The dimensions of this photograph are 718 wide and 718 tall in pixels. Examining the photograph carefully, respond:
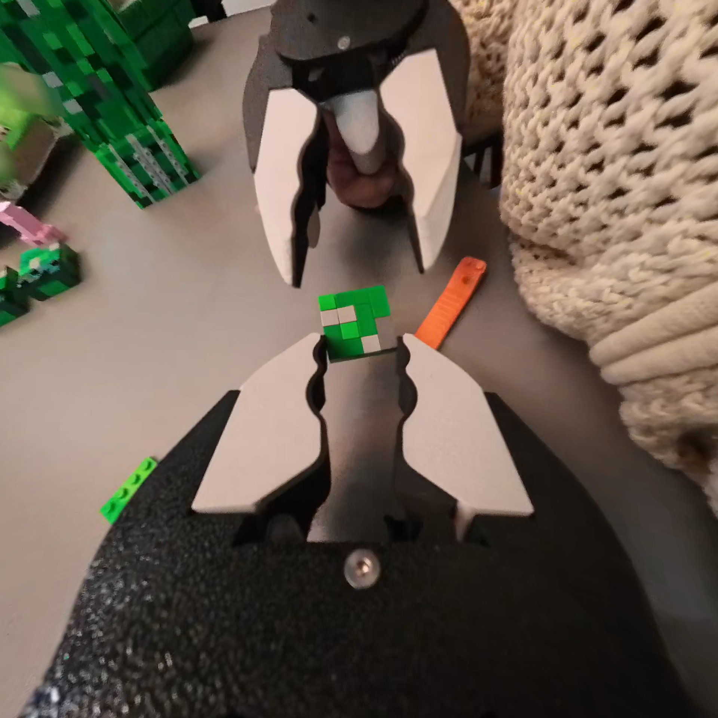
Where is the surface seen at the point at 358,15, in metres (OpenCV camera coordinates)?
(0.000, -0.152, 0.133)

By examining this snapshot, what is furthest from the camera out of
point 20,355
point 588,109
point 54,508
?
point 20,355

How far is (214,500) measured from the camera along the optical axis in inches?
2.49

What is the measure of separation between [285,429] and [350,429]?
0.08 m

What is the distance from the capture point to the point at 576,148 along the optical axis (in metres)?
0.09

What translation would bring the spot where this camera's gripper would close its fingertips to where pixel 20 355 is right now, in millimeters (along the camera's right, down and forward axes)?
(-249, 7, 78)

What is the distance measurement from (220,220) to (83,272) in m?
0.12

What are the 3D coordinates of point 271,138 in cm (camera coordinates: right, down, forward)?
(-4.1, -10.3, 14.0)

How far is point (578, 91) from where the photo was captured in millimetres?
88

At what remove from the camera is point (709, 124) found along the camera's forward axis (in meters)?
0.06

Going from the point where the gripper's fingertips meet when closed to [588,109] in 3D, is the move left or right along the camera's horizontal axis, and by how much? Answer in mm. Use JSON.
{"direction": "right", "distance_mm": 65}

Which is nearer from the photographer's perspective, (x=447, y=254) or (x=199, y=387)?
(x=199, y=387)

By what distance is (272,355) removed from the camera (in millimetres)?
191

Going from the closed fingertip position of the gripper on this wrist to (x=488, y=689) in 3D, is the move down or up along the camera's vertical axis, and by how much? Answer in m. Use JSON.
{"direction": "down", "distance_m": 0.051}

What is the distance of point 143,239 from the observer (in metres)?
0.27

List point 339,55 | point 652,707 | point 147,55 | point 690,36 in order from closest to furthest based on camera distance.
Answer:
point 652,707 < point 690,36 < point 339,55 < point 147,55

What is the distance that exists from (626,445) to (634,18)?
0.15m

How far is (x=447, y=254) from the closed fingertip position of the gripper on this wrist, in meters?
0.11

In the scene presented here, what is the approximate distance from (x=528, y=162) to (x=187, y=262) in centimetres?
24.4

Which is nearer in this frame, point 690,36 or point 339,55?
point 690,36

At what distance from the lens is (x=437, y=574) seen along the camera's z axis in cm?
4.9

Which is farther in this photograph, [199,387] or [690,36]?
[199,387]

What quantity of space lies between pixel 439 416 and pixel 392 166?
17.5cm

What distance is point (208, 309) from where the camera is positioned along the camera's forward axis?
0.22 meters

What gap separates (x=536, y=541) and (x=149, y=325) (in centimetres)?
25.3

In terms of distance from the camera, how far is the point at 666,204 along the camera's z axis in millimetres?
75

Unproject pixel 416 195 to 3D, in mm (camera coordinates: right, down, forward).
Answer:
(23, -66, 122)
